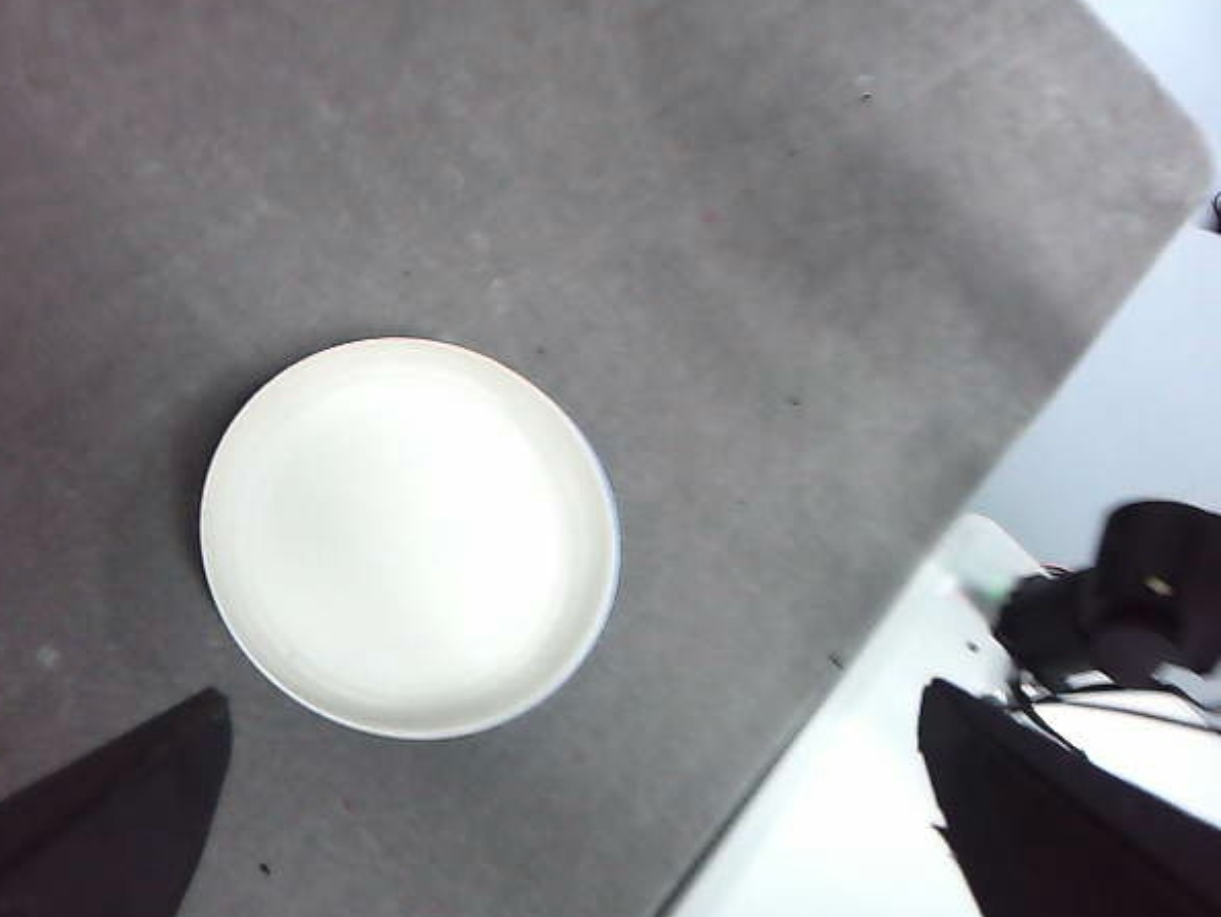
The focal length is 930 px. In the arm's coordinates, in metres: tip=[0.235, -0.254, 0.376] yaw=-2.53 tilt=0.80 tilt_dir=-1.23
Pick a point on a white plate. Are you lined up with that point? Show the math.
White plate: at (410, 521)
Where the gripper would land if it went straight down: (385, 842)
Offset right in the image ~ -0.001 m
Offset up in the image ~ 0.153 m
Image right, in the arm's axes = (cos(yaw), sin(yaw)) = (cos(-2.53), sin(-2.53)) = (-0.819, -0.574)
Image up, in the arm's axes = (-sin(yaw), cos(yaw)) = (0.574, -0.819)
Move = offset right * image right + offset up * image up = -0.001 * (-0.819, -0.574) + 0.153 * (0.574, -0.819) = (0.089, -0.125) m
Goal = tip + move = (0.235, -0.254) + (0.089, -0.125) = (0.324, -0.379) m
Distance to move = sqrt(0.089**2 + (-0.125)**2) = 0.153 m
Lined up (within 0.02 m)? 0.153 >= 0.02, so no
